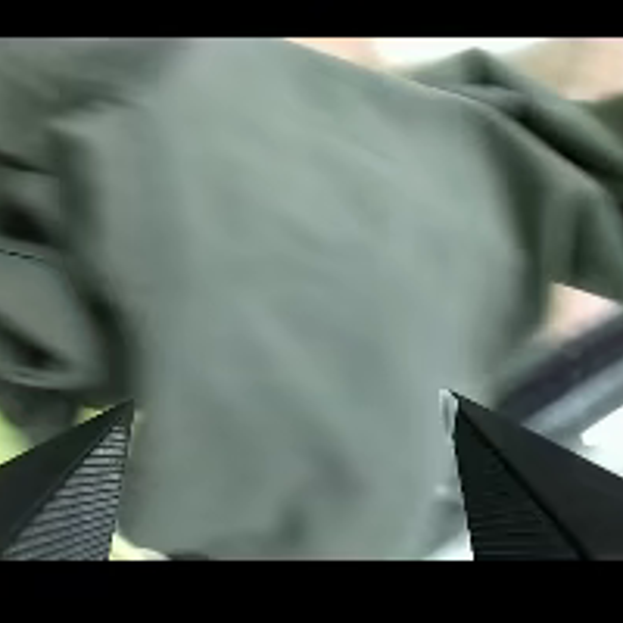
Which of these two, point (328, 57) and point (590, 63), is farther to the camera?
point (590, 63)

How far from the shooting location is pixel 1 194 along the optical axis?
27.6 centimetres

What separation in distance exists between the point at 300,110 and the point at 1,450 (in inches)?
7.70

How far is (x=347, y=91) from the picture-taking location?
0.362 meters

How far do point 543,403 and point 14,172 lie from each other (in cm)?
35.4

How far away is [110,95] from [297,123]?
0.291 feet

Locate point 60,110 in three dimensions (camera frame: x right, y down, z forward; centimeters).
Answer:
(-9.7, -7.8, 28.6)

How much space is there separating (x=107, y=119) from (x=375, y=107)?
139 mm

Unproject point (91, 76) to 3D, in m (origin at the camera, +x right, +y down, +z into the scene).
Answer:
(-0.086, -0.093, 0.292)

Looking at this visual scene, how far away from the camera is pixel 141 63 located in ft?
0.989

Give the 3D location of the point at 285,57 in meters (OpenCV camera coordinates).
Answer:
(-0.012, -0.116, 0.342)

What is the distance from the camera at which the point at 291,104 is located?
343 mm

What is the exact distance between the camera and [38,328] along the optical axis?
0.285m

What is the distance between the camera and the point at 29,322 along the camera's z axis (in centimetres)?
28.4

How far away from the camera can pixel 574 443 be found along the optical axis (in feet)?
1.649

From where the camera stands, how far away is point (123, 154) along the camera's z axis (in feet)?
0.964

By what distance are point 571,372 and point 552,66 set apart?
198mm

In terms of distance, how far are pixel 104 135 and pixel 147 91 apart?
28 mm

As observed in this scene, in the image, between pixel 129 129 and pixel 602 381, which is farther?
pixel 602 381

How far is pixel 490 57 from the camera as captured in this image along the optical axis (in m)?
0.432

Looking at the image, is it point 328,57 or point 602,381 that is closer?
point 328,57
